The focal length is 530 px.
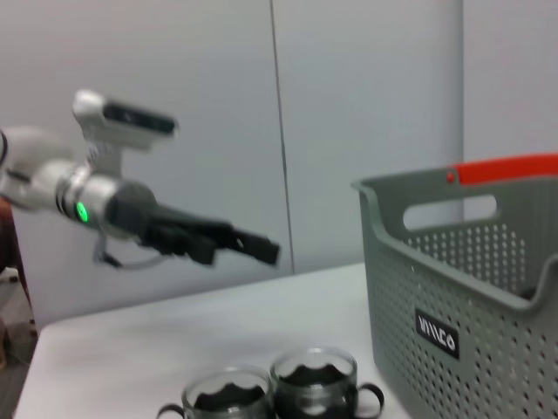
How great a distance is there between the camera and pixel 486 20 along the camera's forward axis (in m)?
0.78

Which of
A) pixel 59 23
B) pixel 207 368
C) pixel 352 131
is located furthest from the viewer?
pixel 352 131

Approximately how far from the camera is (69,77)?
73.2cm

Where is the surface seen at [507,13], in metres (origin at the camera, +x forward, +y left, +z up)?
(0.734, -0.307, 0.272)

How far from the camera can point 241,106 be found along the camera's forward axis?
80.7cm

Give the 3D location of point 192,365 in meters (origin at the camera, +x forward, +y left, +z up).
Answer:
(0.592, 0.103, -0.172)

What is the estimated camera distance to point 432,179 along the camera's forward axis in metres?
0.56

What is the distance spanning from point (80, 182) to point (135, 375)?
22.3 centimetres

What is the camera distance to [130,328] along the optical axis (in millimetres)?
710

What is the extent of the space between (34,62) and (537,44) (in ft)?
2.18

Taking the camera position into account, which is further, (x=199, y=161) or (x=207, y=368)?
(x=199, y=161)

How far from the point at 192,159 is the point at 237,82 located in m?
0.14

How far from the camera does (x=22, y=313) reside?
2.40 m

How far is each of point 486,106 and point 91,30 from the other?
582 mm

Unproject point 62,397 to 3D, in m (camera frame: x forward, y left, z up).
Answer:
(0.552, 0.230, -0.193)

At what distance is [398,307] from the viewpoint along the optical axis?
445 mm

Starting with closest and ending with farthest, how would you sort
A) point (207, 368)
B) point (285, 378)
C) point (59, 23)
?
point (285, 378), point (207, 368), point (59, 23)

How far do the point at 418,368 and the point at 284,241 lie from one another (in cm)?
47.5

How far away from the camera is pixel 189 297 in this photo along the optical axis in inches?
31.54

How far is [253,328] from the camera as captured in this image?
2.200 ft

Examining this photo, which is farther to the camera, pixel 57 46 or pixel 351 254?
pixel 351 254

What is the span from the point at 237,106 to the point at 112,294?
1.128 ft
